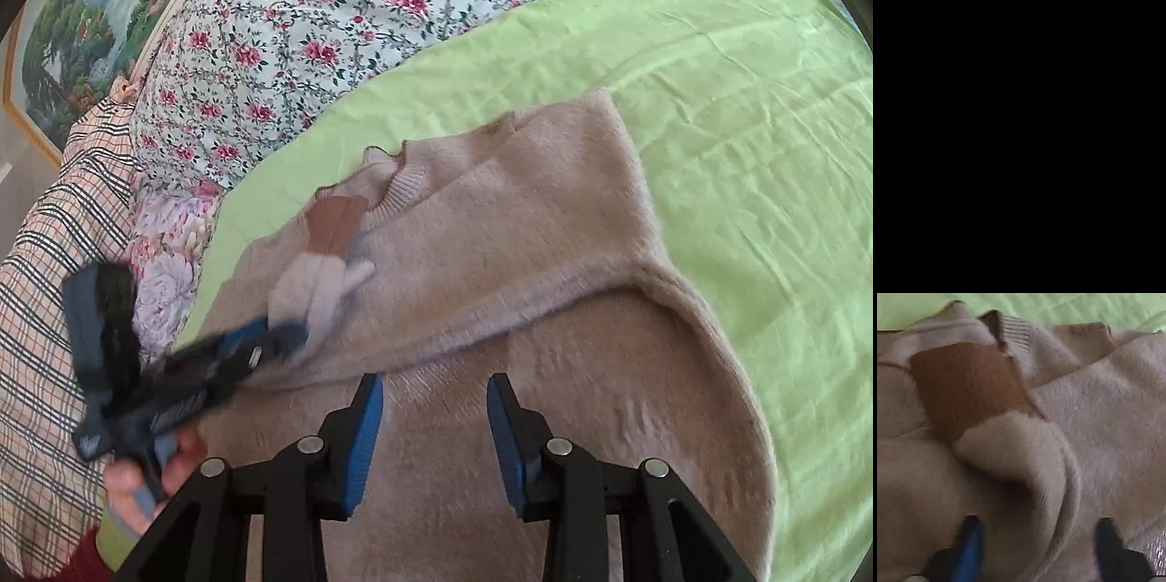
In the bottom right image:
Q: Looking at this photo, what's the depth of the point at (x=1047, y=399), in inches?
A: approximately 8.3 inches
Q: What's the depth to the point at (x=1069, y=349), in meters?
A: approximately 0.272 meters
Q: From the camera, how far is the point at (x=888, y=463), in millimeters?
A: approximately 140 millimeters
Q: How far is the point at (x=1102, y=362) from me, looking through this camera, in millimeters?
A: approximately 255 millimeters
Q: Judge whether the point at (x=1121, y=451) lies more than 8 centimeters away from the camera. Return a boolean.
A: true
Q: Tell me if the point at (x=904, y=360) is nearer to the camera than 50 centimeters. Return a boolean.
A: true
